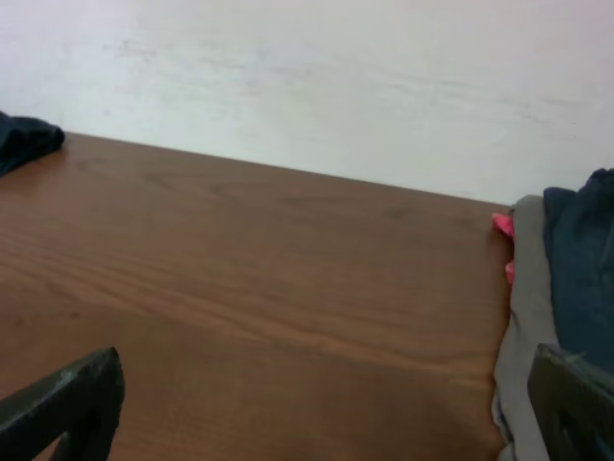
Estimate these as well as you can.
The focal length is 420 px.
I'd like to know which is nearer the camera: the spot at pixel <543, 121> or the spot at pixel <544, 360>.
[1] the spot at pixel <543, 121>
[2] the spot at pixel <544, 360>
2
Which would the camera see as farther away: the spot at pixel <468, 378> or the spot at pixel <284, 297>?
[1] the spot at pixel <468, 378>
[2] the spot at pixel <284, 297>
2
Depth to the spot at pixel <54, 233>, please.
[1] 262mm
[2] 436mm
2
does the spot at pixel <110, 172> sit further than 800mm away from the lens
[1] Yes
[2] No
2
What's the straight distance from the spot at pixel <546, 81> over to the spot at pixel <284, 297>?
[1] 900mm
[2] 416mm
[3] 192mm
[4] 89mm
2
does the spot at pixel <546, 81> exceed 200mm in distance from the camera
[1] Yes
[2] No
1
